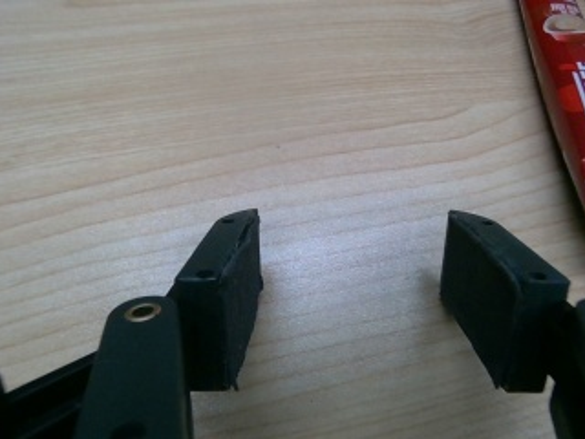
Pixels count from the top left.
- which of the spot at (101, 396) and the spot at (309, 388) does the camera see from farther away
= spot at (309, 388)
- which of the spot at (24, 46) and the spot at (331, 238) does the camera see from farther away
= spot at (24, 46)
- which of the spot at (95, 19) and the spot at (37, 240) does the camera see from farther away
= spot at (95, 19)
- Depth to the spot at (362, 154), please. I need it in inches. A rough figure will do. Digits only.
= 5
- Please estimate how far the spot at (101, 396) lies from the spot at (331, 238). I need it in inches. A rough figure will do. Digits only.
= 3
